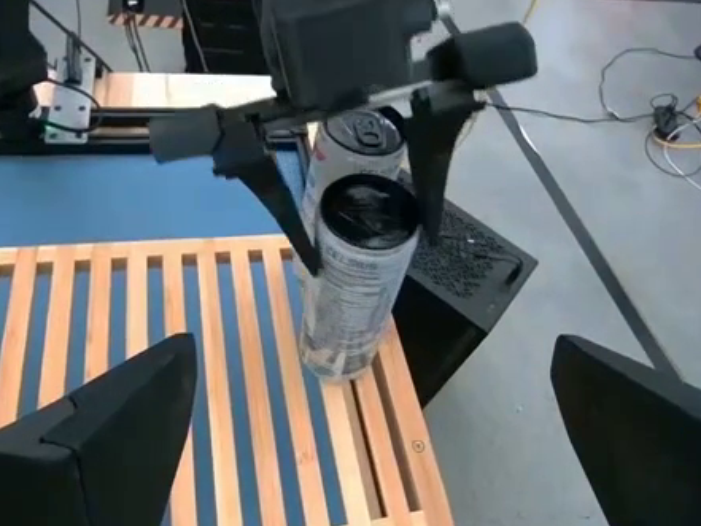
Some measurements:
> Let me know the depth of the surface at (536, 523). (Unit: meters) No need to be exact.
1.31 meters
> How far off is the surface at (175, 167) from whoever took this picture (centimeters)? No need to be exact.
68 centimeters
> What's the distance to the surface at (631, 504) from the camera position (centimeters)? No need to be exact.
8 centimeters
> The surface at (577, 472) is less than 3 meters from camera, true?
yes
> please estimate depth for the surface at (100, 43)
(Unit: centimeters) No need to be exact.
205 centimeters
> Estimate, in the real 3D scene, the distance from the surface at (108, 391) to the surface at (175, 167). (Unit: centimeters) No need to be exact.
65 centimeters
